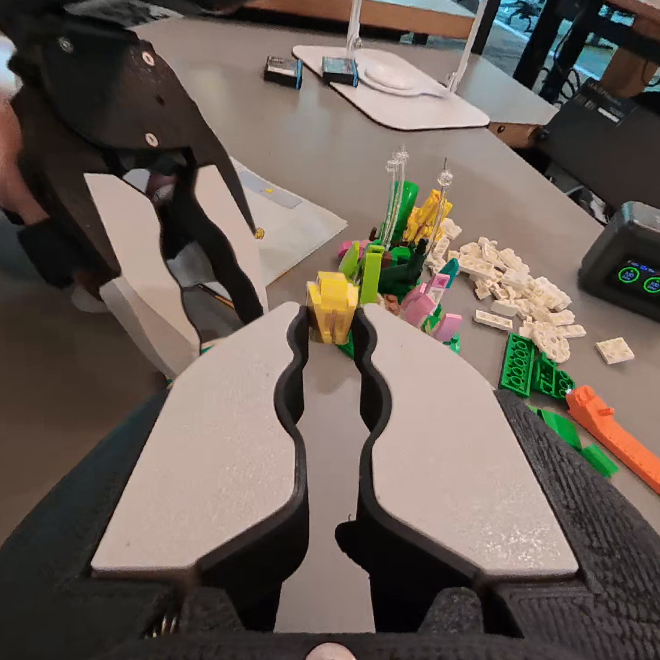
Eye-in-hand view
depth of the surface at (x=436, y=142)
The camera is separated from the surface at (x=436, y=142) by 49.9 cm.
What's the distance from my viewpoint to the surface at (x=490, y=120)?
The surface at (x=490, y=120) sits 58.0 cm from the camera.
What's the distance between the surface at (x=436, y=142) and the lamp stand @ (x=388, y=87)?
The estimated distance from the lamp stand @ (x=388, y=87) to the surface at (x=436, y=142) is 11.5 cm.
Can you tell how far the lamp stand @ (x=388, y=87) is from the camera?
The range from the camera to the lamp stand @ (x=388, y=87) is 56.2 cm.
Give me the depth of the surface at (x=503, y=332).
The distance between the camera and the surface at (x=503, y=332) comes out to 30.5 cm.
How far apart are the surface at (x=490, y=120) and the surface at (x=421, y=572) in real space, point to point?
Taking depth into account, the surface at (x=490, y=120) and the surface at (x=421, y=572) are 61.3 cm apart.
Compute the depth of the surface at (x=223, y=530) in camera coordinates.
The camera is separated from the surface at (x=223, y=530) by 6.8 cm.
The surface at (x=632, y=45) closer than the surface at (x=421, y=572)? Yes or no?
No
